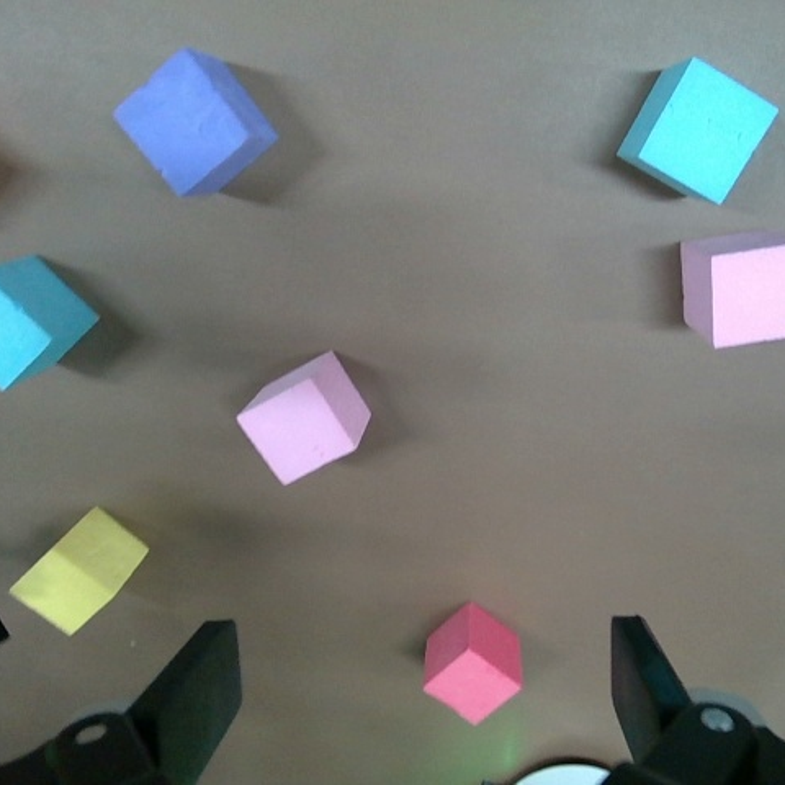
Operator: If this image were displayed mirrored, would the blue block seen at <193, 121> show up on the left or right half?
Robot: right
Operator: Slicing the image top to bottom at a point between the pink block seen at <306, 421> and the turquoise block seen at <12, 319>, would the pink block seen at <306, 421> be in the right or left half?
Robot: right
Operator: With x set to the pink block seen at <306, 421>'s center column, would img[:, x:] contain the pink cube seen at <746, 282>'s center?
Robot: yes
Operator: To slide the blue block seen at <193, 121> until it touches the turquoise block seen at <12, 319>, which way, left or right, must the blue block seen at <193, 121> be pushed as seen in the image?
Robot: left
